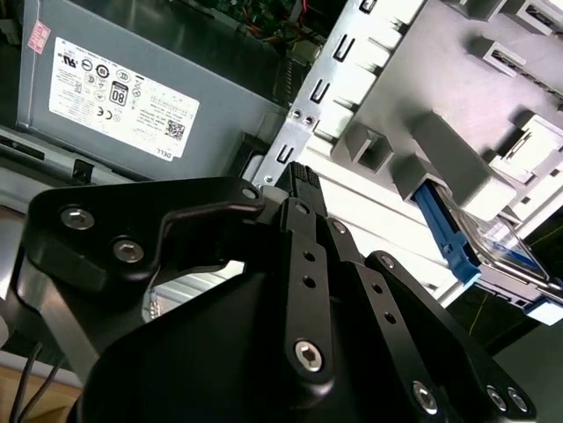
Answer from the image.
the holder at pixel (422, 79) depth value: 0.326 metres
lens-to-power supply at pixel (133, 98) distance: 0.191 metres
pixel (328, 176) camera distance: 0.391 metres
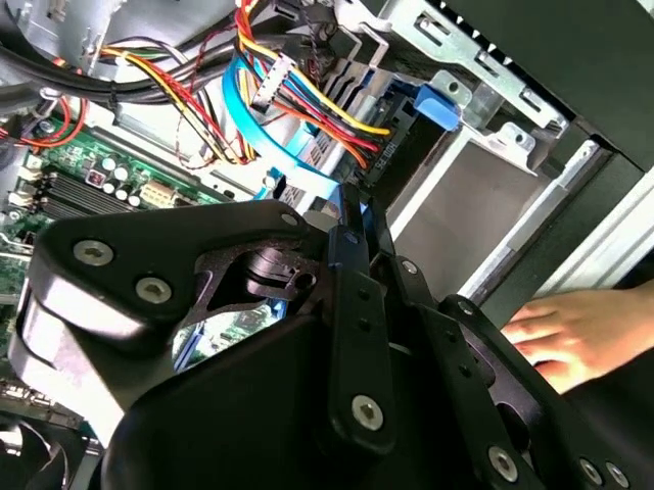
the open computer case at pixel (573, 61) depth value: 0.134 metres
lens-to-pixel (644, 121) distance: 0.147 metres
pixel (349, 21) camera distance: 0.211 metres
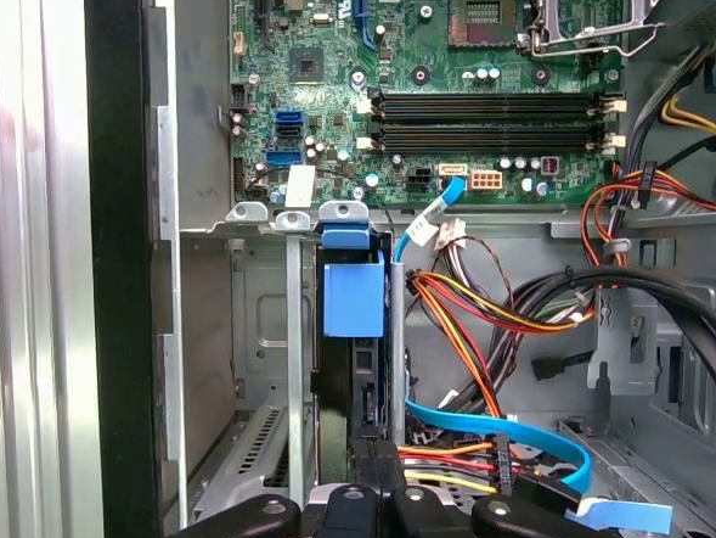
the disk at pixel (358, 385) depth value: 0.176 metres
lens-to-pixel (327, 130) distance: 0.304 metres
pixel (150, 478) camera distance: 0.157 metres
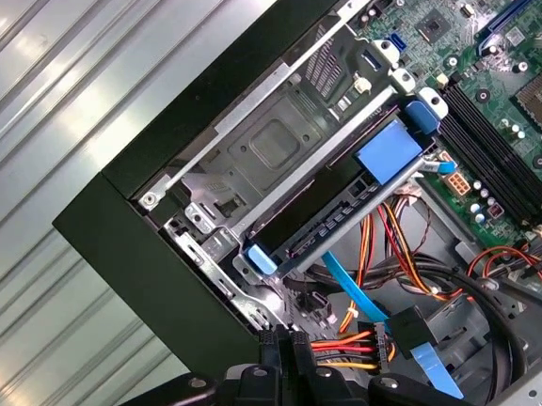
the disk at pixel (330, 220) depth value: 0.191 metres
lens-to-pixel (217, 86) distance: 0.165 metres
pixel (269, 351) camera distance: 0.131 metres
